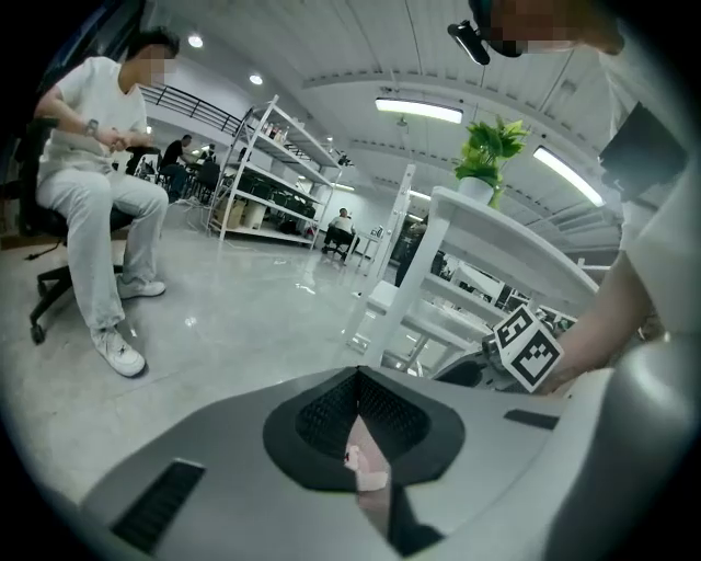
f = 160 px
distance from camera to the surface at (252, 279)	121.4 centimetres
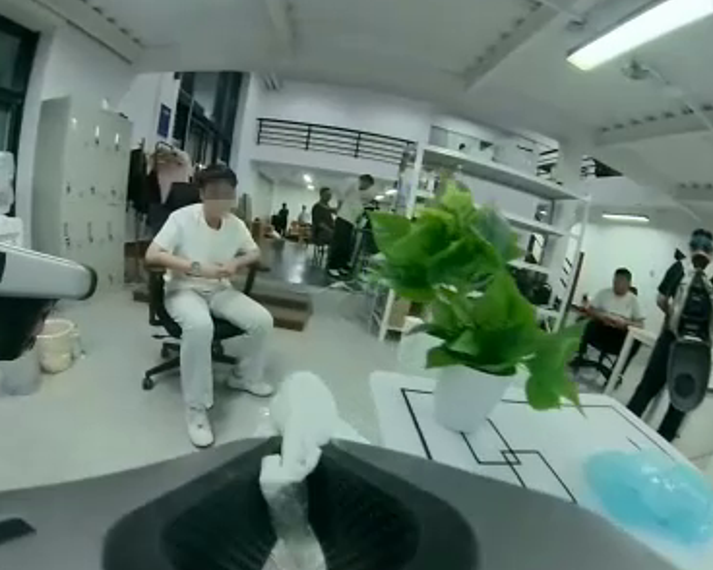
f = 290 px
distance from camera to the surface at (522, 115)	305.8 centimetres
